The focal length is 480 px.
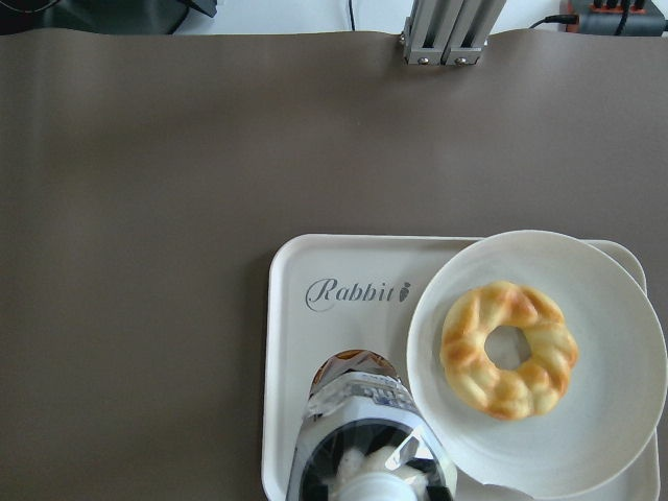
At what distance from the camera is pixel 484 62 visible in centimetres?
43.3

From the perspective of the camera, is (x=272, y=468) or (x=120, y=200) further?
(x=120, y=200)

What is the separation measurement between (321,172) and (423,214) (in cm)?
9.5

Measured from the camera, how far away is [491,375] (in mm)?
366

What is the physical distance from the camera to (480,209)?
1.358 ft

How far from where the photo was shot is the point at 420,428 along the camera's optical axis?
17.8 cm

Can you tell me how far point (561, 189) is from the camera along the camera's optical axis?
1.365ft

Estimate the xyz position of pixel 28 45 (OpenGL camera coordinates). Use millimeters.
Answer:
(-278, 185, -435)

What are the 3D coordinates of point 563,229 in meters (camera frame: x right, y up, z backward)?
(0.194, 0.017, -0.411)

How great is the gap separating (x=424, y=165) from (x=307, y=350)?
0.614ft

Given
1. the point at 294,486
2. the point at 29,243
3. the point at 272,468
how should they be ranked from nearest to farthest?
the point at 294,486
the point at 272,468
the point at 29,243

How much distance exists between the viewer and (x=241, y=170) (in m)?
0.42

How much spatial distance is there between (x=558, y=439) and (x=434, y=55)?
0.33m

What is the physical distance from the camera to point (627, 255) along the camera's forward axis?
1.302 feet

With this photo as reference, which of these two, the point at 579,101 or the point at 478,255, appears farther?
the point at 579,101

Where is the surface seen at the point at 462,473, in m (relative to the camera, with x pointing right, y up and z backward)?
(0.101, -0.178, -0.383)

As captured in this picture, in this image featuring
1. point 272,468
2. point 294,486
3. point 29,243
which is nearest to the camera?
point 294,486

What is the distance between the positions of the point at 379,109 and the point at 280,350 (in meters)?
0.23

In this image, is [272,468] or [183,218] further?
[183,218]

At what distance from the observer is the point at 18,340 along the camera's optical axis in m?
0.40

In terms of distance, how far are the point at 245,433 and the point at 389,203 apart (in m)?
0.23

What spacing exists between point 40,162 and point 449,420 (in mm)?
411

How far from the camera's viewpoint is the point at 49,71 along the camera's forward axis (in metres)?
0.43
